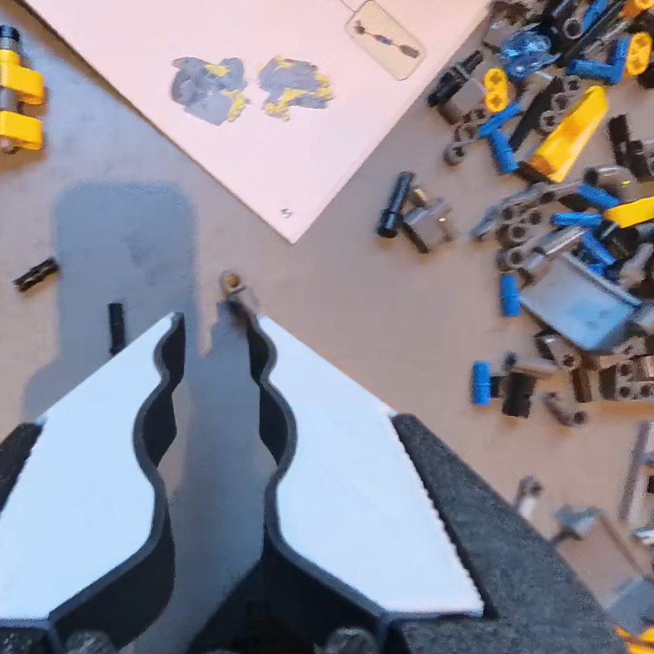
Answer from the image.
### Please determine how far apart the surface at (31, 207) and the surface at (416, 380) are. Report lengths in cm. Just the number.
15.3

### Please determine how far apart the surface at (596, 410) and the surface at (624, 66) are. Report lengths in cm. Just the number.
12.8

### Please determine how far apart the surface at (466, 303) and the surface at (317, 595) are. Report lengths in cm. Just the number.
15.4

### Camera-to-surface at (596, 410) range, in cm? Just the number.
21.6

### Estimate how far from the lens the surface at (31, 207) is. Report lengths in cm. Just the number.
16.3

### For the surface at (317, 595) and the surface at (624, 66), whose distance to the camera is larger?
surface at (624, 66)

